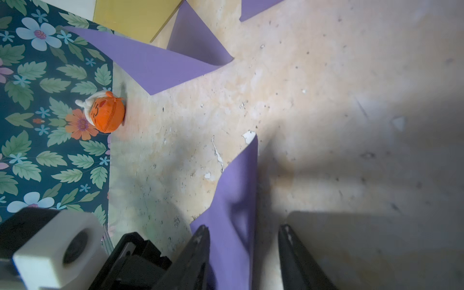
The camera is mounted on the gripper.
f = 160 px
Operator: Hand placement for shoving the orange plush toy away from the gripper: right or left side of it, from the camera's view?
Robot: right
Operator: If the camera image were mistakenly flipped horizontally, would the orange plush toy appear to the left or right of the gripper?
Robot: right
